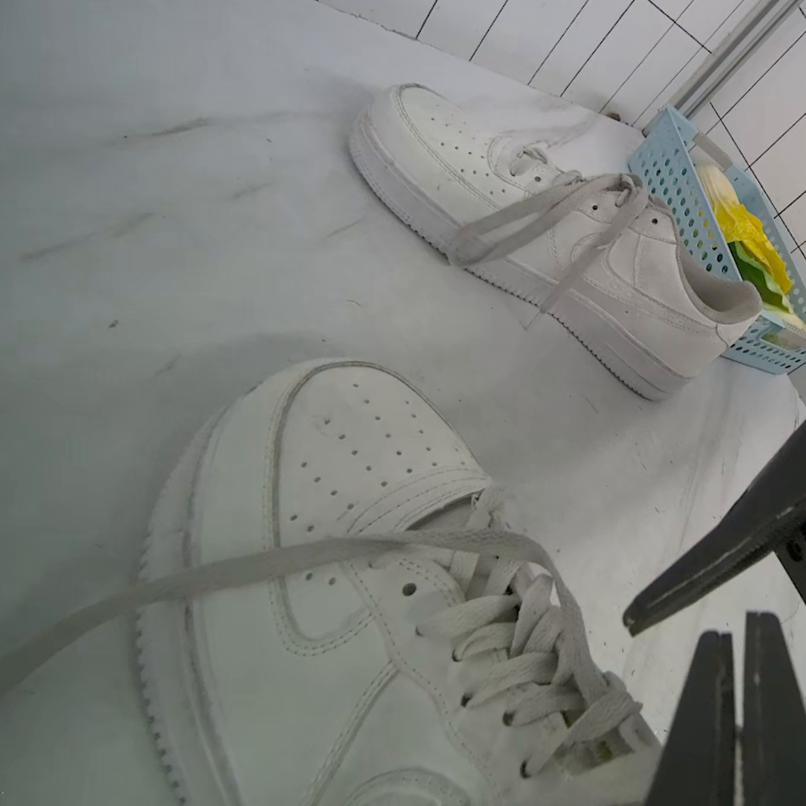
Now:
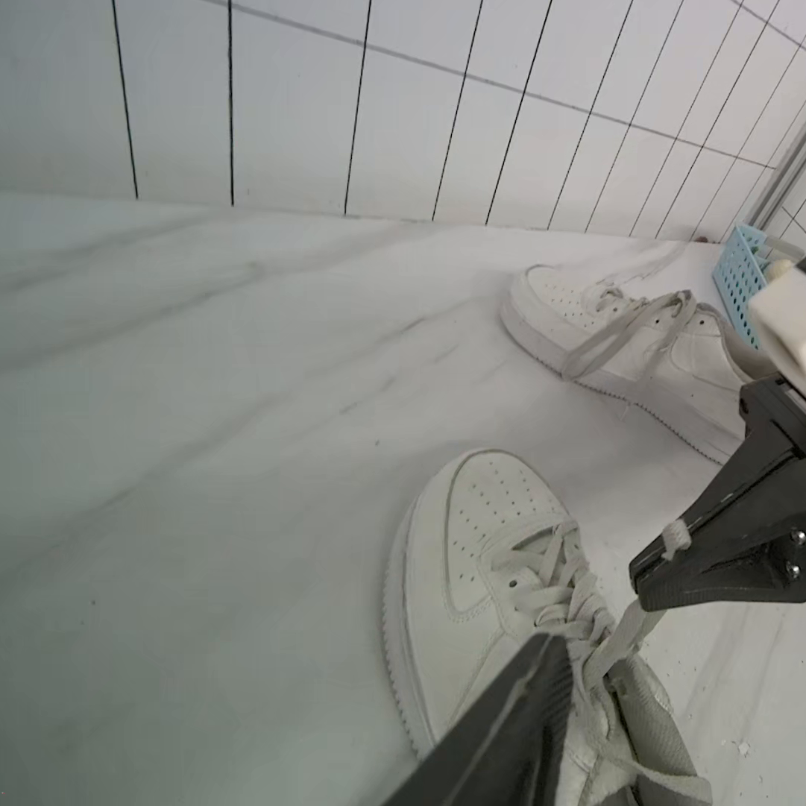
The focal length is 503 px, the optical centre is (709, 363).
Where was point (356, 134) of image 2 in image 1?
out of view
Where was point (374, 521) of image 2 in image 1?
[111, 467]
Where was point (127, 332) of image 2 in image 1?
out of view
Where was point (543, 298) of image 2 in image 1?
[429, 138]
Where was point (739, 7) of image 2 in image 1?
out of view
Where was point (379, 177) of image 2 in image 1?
out of view
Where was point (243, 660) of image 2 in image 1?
out of view
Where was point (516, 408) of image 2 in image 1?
[378, 296]
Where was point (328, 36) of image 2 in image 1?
out of view
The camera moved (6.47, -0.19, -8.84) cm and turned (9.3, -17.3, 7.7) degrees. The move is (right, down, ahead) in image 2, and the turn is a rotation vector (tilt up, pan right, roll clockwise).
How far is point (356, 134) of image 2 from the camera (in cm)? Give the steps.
Same point in image 1: out of view, so can't triangulate
Estimated depth ≈ 41.4 cm
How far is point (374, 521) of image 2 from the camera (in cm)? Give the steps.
Same point in image 1: (111, 467)
Lens distortion: small, but non-square pixels can throw off triangulation
Estimated depth ≈ 29.8 cm
